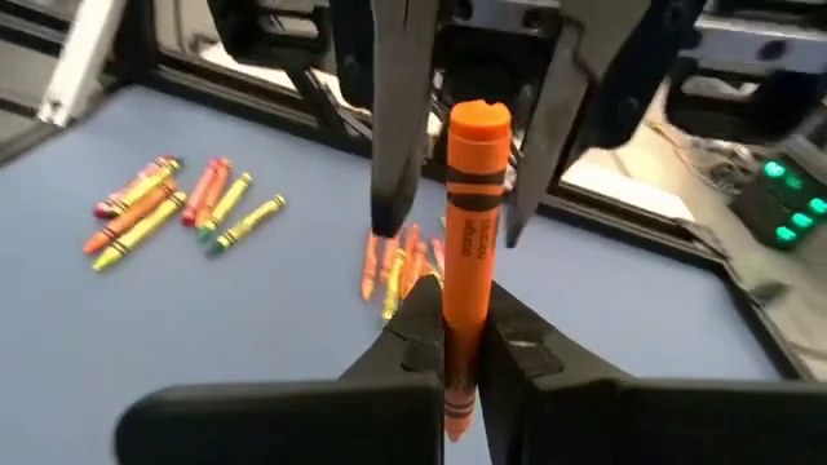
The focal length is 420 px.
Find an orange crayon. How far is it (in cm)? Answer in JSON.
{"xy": [150, 200], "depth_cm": 32.7}
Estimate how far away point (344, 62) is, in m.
0.128
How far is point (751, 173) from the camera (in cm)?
316.6
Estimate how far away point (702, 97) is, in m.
0.136
